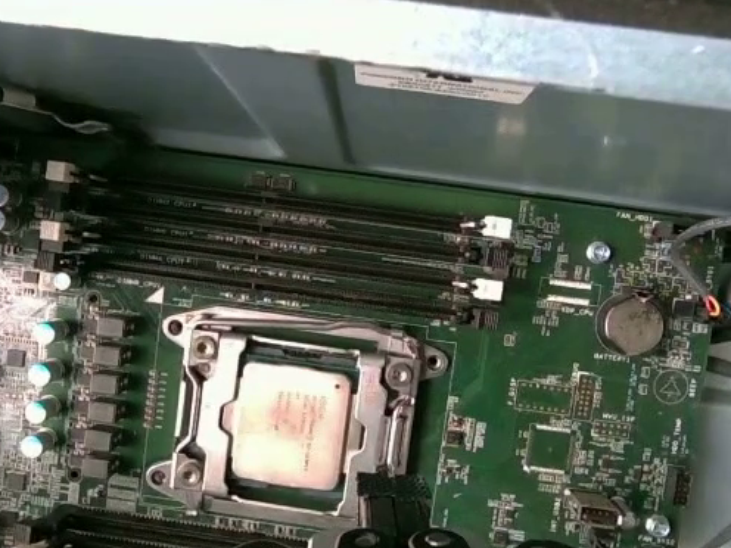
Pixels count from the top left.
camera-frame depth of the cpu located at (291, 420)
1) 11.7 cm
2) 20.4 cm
2)
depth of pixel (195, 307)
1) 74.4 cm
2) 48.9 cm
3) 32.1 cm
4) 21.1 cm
4)
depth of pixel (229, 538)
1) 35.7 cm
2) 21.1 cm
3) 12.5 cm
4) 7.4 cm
2)
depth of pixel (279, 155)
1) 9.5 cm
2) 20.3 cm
2)
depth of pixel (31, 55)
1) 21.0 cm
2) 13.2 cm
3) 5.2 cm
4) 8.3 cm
2)
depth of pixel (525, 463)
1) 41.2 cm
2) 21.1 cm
2)
